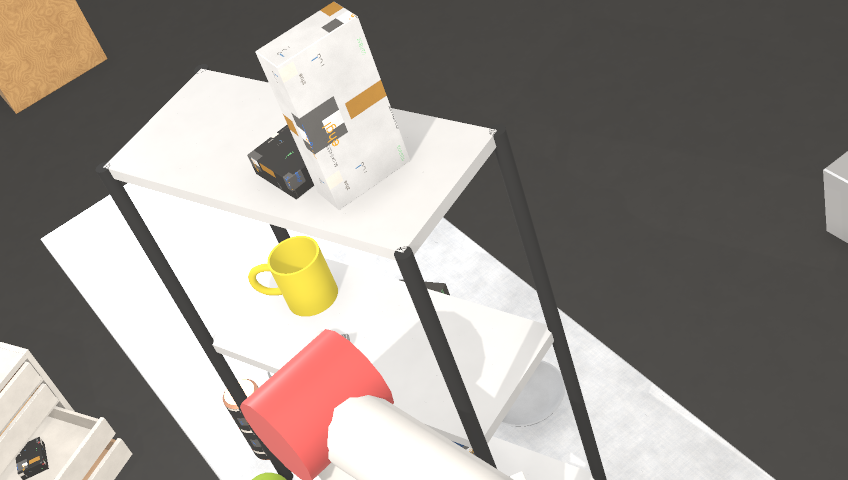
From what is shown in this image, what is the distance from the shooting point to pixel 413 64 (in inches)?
159.91

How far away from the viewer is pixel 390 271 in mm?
2045

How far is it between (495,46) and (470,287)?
2163 mm

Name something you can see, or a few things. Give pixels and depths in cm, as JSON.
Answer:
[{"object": "mug", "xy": [302, 285], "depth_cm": 152.2}]

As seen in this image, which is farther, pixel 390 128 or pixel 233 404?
pixel 233 404

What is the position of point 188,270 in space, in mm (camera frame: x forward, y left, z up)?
(2182, 414, -54)

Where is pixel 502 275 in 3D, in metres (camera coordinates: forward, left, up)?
(1.971, -0.125, -0.056)

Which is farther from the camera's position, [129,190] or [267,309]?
[129,190]

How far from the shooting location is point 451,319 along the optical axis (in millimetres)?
1492

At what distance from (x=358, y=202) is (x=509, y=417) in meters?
0.65

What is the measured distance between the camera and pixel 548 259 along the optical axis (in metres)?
3.28

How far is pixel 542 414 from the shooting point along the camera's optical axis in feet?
5.75

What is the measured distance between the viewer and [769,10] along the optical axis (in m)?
3.77

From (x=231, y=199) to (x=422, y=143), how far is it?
0.669 ft

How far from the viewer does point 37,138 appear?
4.35m

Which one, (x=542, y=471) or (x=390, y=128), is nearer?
(x=390, y=128)

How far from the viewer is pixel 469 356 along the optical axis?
56.83 inches

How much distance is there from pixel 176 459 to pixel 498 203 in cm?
111.8
